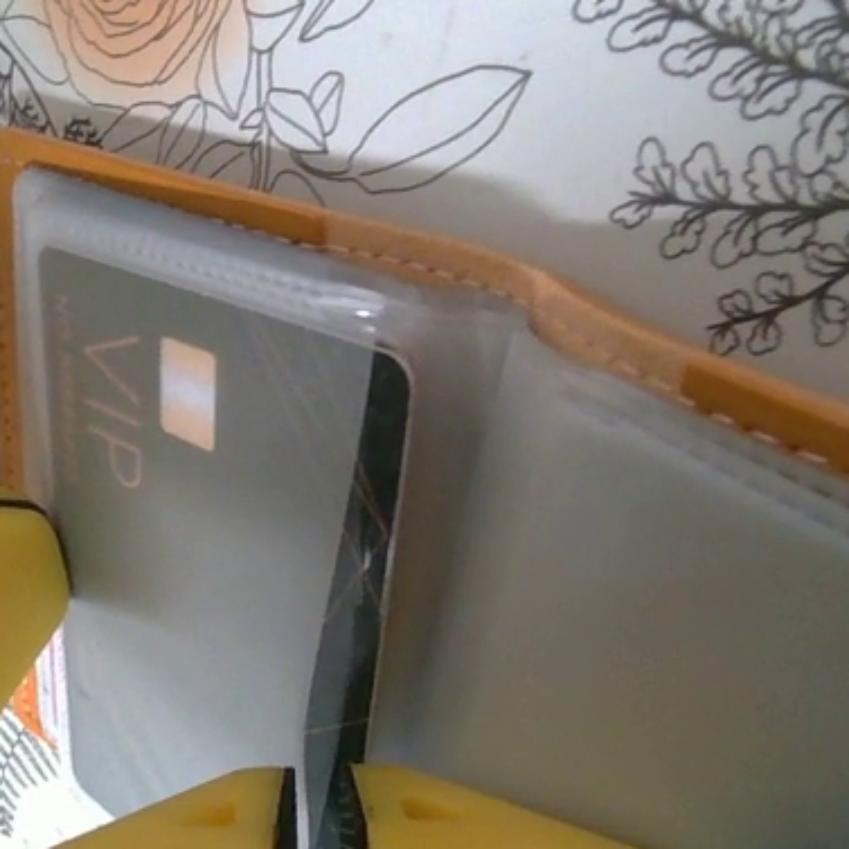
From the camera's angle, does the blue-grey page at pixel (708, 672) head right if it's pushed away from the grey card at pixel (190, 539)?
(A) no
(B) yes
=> (B) yes
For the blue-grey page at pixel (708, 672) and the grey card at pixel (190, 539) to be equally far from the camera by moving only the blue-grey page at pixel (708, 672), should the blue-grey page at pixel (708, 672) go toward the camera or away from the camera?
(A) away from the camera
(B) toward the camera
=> (A) away from the camera
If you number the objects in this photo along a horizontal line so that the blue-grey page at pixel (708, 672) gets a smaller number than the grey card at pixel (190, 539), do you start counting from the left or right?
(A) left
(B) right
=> (B) right
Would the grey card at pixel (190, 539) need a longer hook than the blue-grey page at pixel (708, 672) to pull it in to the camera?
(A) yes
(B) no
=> (A) yes
